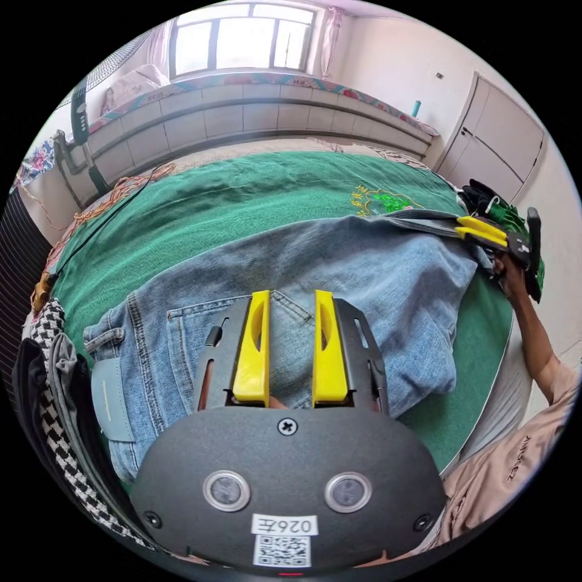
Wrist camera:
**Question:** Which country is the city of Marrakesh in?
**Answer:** Marrakesh is in Morocco.

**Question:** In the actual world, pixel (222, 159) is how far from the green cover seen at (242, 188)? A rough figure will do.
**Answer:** 31 centimeters

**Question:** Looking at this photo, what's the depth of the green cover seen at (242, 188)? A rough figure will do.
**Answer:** 42 centimeters

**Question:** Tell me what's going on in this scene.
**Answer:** A pair of blue jeans is spread over a green cloth in a bright room with a window and a door. A person at the right is holding a gripper with yellow jaws at one end of the jeans, while another similar gripper fills the foreground. It looks like the garment is being handled or folded.

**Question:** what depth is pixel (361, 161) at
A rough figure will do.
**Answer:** 59 centimeters

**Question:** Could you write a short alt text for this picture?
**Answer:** Fisheye view of blue jeans laid on a green cloth, with grippers in front of and beside them.

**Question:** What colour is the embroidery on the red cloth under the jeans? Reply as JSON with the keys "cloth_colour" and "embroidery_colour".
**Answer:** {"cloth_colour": "green, not red", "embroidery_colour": "bright green and yellow"}

